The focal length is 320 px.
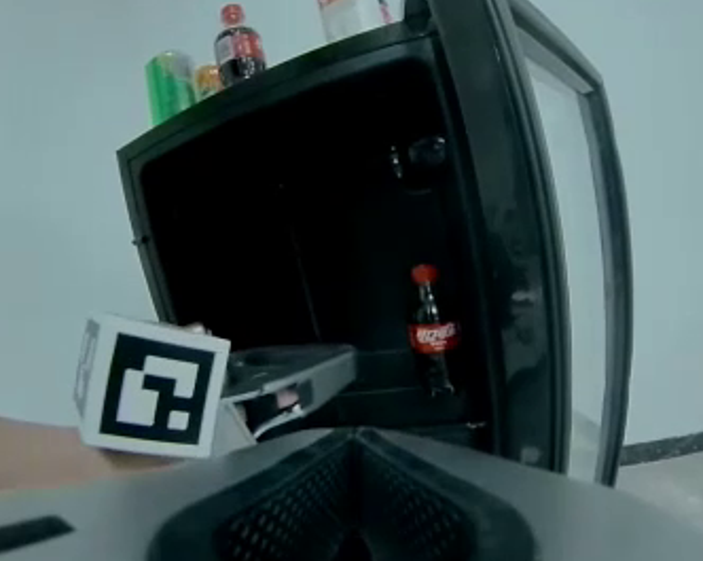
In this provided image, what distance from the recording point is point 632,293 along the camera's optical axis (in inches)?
16.08

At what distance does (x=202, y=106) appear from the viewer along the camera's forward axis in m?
0.268

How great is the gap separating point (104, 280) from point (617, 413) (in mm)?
1254

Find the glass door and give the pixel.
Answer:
(545,200)

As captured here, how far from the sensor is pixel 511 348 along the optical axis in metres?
0.209

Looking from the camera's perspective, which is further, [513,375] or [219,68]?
[219,68]

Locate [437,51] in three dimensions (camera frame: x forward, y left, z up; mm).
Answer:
(205, -63, 172)

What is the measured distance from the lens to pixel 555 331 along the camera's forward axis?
0.186 m

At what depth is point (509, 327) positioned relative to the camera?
207 mm

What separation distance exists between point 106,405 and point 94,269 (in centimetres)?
89.2

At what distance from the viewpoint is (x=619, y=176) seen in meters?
0.377

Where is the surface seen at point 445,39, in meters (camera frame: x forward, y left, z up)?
(0.174, -0.061, 0.158)

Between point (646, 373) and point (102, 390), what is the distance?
3.498 ft

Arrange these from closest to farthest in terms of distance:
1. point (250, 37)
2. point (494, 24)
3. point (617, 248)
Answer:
point (494, 24)
point (250, 37)
point (617, 248)

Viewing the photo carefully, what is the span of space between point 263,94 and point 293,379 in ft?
0.776

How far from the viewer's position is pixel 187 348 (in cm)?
14.7

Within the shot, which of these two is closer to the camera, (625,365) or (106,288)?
(625,365)

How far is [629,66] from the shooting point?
50.6 centimetres

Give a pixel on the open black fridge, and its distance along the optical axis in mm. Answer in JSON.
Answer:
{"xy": [242, 233], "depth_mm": 458}
